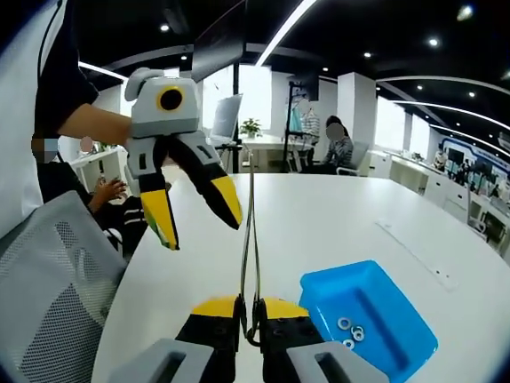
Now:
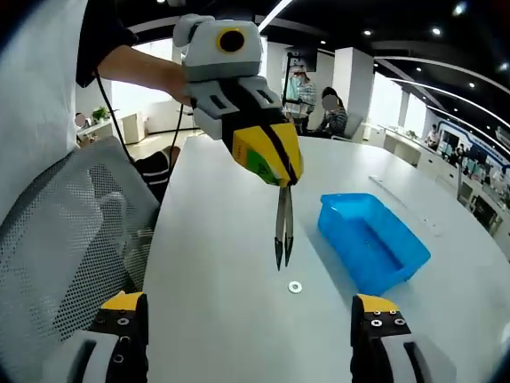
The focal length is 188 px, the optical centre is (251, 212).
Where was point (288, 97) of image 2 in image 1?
[291, 129]
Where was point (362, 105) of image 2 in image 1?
[367, 131]
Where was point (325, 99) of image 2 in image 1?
[329, 128]
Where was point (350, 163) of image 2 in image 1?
[353, 203]
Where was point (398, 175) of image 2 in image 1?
[405, 214]
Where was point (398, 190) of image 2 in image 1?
[406, 235]
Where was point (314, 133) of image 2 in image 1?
[319, 166]
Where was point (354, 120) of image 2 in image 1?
[359, 148]
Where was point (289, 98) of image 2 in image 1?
[292, 130]
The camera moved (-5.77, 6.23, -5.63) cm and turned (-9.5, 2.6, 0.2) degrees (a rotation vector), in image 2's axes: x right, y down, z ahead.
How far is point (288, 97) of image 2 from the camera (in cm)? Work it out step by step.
Same point in image 1: (291, 129)
Lens distortion: too large to triangulate
Depth ≈ 173.3 cm
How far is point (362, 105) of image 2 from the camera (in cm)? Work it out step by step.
Same point in image 1: (367, 131)
Lens distortion: too large to triangulate
Depth ≈ 327.1 cm
